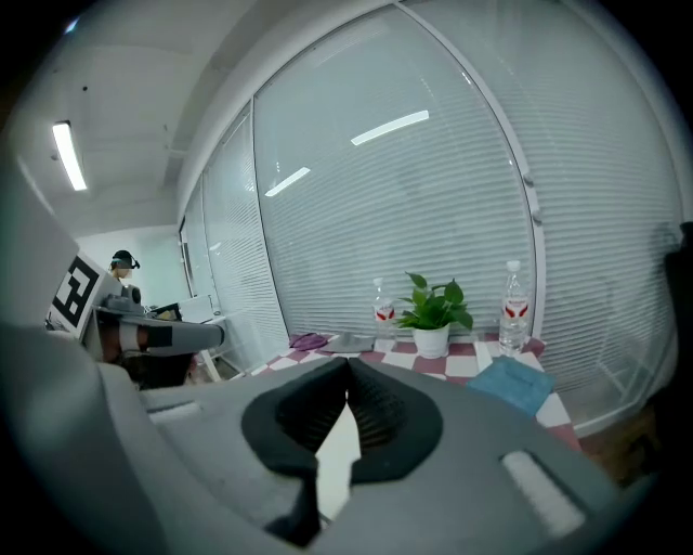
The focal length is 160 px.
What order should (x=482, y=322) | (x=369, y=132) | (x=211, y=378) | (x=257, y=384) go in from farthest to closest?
(x=211, y=378)
(x=369, y=132)
(x=482, y=322)
(x=257, y=384)

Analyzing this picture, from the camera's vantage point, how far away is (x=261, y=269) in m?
0.888

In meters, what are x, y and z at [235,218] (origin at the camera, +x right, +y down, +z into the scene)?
(-0.773, -0.403, 0.970)

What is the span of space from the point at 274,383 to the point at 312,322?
0.737 metres

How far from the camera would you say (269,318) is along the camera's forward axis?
0.945 metres

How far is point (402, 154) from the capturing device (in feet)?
1.442

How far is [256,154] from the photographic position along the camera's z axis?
2.549 feet

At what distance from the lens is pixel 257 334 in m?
1.090

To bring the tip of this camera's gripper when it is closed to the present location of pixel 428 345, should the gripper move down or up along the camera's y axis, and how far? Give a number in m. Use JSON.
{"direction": "down", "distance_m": 0.126}

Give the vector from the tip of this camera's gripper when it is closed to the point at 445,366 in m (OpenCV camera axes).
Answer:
(0.250, 0.170, 0.233)

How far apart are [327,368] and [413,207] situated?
0.508 m

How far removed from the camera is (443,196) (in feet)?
1.358

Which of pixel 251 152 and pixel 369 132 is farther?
pixel 251 152

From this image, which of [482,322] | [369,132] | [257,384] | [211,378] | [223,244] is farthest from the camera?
[211,378]

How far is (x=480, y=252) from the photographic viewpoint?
0.392 metres

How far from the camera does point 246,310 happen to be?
3.615ft

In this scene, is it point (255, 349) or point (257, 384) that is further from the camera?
point (255, 349)

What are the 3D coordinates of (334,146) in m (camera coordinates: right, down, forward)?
(-0.052, -0.509, 0.543)

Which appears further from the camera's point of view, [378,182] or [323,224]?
[323,224]

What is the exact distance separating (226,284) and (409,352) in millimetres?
1445

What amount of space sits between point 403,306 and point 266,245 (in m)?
0.749

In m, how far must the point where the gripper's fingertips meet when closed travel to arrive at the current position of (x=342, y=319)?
0.584

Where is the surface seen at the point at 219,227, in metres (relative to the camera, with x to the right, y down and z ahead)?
(-1.072, -0.415, 1.137)

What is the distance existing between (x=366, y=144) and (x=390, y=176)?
0.157 m

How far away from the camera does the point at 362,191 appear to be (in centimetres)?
53.3

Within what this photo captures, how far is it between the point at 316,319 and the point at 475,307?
63.9 centimetres

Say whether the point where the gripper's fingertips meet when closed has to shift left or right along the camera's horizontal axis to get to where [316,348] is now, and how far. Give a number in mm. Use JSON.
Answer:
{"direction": "left", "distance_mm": 109}
